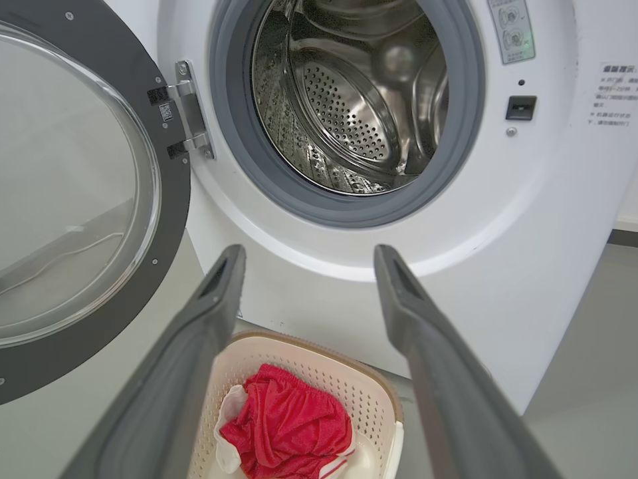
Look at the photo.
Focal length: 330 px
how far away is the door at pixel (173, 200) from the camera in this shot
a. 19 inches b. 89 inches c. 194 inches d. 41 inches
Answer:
a
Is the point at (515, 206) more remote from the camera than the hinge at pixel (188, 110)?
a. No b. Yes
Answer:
a
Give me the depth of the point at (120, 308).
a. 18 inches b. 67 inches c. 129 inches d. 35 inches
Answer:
a
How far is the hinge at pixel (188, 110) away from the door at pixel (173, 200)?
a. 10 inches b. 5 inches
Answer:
b
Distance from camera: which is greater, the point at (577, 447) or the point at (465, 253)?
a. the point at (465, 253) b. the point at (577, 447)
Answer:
b
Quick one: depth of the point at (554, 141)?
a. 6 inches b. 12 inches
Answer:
b
